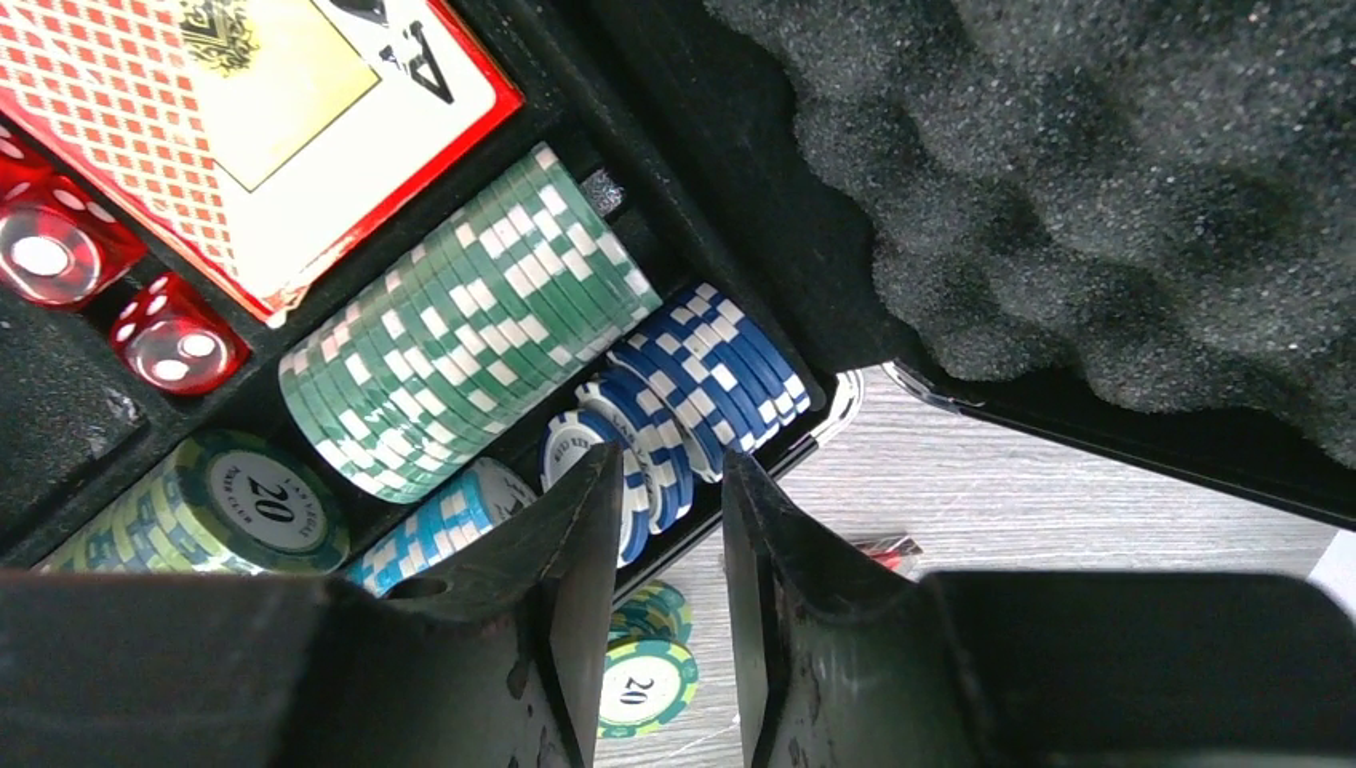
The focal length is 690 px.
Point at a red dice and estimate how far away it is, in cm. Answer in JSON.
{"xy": [176, 343], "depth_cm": 12.9}
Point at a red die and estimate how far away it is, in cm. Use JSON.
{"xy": [67, 248], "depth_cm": 11.8}
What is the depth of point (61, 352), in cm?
14.2
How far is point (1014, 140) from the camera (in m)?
0.103
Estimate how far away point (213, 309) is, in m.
0.132
